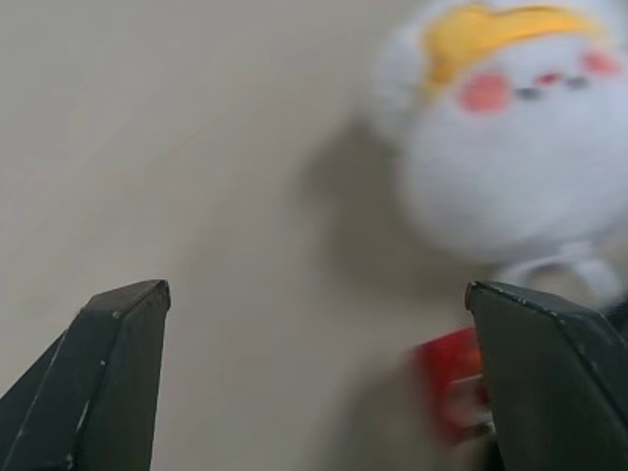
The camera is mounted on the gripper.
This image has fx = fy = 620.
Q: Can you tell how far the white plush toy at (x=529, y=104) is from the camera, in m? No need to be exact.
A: Approx. 0.13 m
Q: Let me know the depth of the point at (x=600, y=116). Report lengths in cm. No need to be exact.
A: Approx. 13 cm
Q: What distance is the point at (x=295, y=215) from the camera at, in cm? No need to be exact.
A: Approx. 17 cm
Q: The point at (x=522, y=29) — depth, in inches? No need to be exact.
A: Approx. 6 in
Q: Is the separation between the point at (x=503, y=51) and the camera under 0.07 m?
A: No
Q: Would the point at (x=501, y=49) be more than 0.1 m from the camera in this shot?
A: Yes
